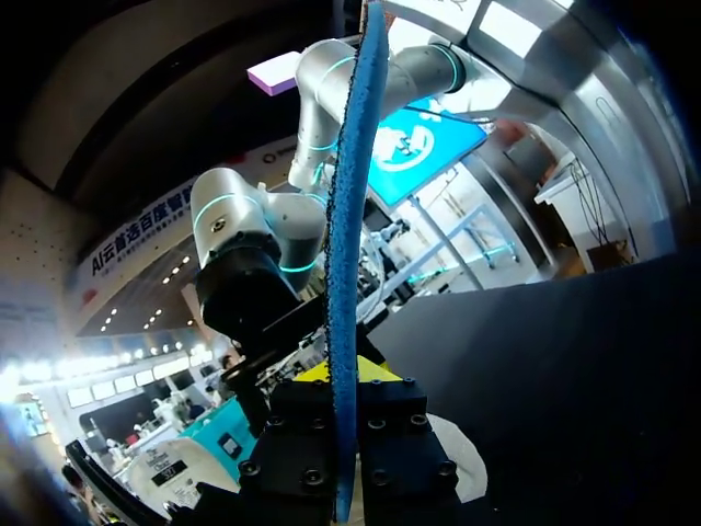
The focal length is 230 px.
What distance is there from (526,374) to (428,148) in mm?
1589

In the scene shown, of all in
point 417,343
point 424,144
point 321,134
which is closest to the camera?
point 321,134

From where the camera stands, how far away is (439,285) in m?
3.863

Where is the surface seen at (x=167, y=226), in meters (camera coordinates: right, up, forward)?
(-5.358, 1.243, 5.211)

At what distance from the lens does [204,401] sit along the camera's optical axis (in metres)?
3.837

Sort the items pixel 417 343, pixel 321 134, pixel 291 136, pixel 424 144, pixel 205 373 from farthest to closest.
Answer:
1. pixel 291 136
2. pixel 205 373
3. pixel 424 144
4. pixel 417 343
5. pixel 321 134

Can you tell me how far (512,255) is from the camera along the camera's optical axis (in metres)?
2.234

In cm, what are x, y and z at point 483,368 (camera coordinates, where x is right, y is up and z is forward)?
(17.0, -12.6, 23.6)

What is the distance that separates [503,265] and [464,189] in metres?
1.193

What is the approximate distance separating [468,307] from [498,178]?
1503mm

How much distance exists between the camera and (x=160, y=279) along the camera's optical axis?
5.421m

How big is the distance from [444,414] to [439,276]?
4404mm

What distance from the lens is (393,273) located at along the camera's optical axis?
3.131 meters

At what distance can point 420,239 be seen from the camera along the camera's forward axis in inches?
165.71

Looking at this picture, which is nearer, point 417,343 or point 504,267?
point 417,343

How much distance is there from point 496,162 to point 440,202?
2240 mm

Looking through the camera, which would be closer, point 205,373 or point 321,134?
point 321,134

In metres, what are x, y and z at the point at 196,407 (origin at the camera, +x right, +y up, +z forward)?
(-3.046, -2.778, 3.273)

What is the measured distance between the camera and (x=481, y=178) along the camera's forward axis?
1519mm

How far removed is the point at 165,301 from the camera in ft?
18.169

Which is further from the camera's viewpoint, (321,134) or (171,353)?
(171,353)

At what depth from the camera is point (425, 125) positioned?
139.7 centimetres

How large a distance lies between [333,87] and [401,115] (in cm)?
148.7
